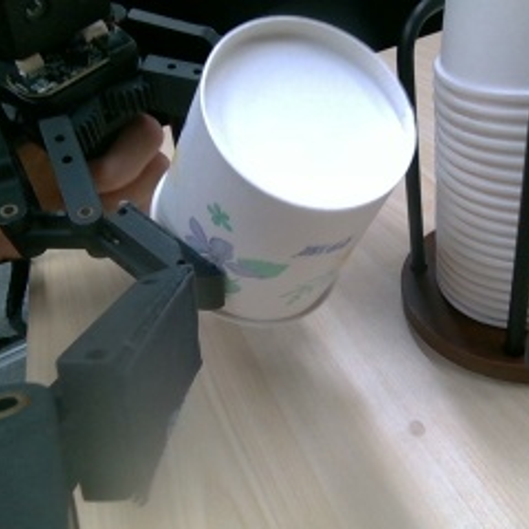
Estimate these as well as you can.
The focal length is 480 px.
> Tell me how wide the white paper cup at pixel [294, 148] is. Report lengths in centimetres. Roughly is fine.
5 cm
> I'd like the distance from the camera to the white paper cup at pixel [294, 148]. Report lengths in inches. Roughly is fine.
5 in
